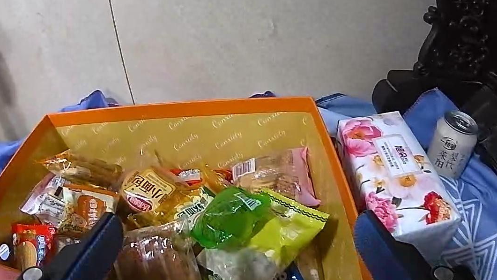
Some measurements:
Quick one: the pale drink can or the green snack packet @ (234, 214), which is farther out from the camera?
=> pale drink can
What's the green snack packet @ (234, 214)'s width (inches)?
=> 2.2
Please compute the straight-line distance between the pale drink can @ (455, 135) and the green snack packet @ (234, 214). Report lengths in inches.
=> 11.6
